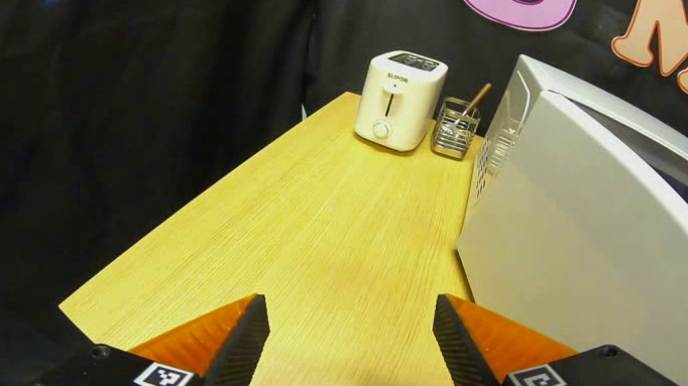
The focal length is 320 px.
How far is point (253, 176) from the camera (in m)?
0.439
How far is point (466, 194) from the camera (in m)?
0.517
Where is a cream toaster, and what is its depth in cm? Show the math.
Pixel: (402, 100)
Endpoints: (363, 88), (432, 112)
Size in pixels = √((432 − 363)² + (112 − 88)²) = 73 px
Physical size ≈ 13.0 cm
Distance = focal length × physical size ÷ size in pixels = 320 × 13.0 ÷ 73 = 57.0 cm
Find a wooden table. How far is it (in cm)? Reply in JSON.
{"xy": [325, 248], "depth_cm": 35.7}
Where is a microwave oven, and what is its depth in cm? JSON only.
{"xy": [596, 238], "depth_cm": 17.2}
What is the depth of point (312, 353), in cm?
24.0
